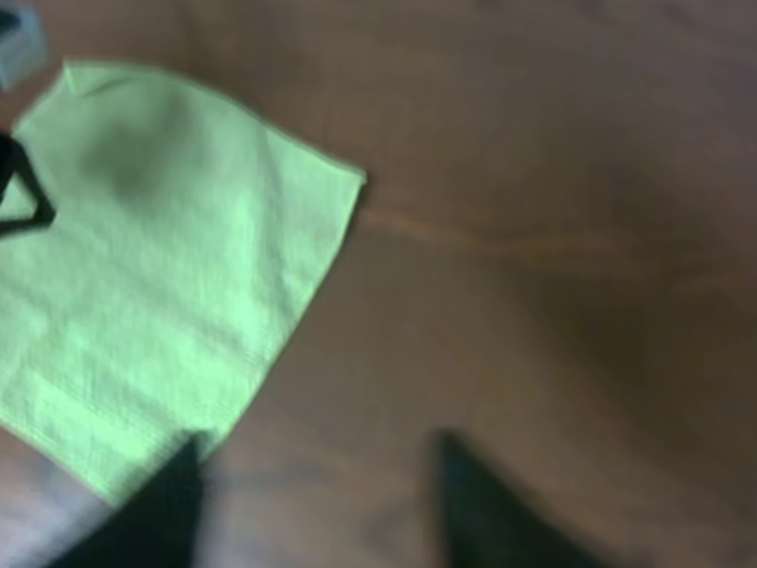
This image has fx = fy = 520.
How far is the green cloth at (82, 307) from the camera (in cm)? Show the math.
Real size ≈ 30.8 cm
Edges: (1, 423), (228, 100)
Size in the image = √((228 - 1)² + (423 - 100)²) = 395 px
Distance = focal length · real size / size in the image = 520 · 30.8 / 395 = 40.5 cm
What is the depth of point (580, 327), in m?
0.384
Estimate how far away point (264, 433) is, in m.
0.366
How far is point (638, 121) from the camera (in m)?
0.438
